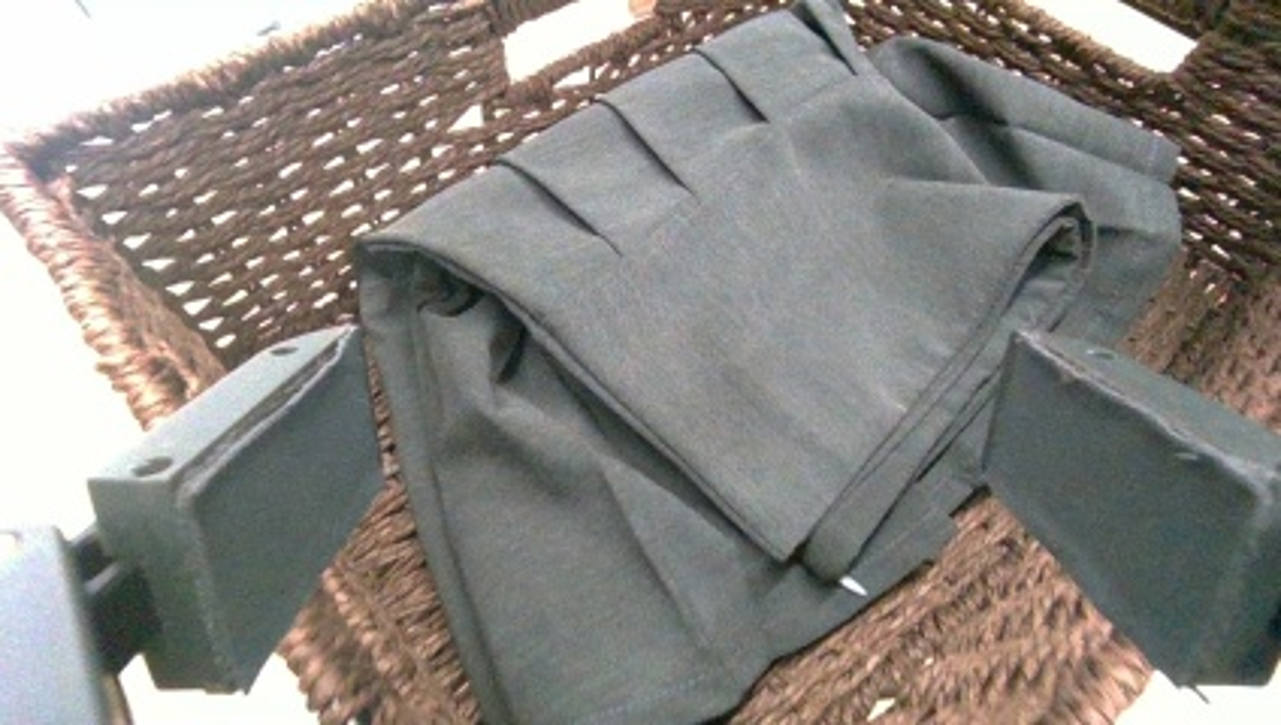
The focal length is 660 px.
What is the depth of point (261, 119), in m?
0.207
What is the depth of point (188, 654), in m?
0.063
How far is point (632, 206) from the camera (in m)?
0.255
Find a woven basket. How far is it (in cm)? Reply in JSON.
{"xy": [188, 203], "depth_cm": 20.9}
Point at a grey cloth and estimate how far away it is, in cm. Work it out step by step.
Location: (690, 312)
Edges: (426, 545), (1130, 127)
Apparent size = sqrt((1130 - 426)^2 + (545 - 127)^2) = 819 px
Actual size ≈ 31.9 cm
Distance from the camera = focal length * actual size / apparent size = 660 * 31.9 / 819 = 25.7 cm
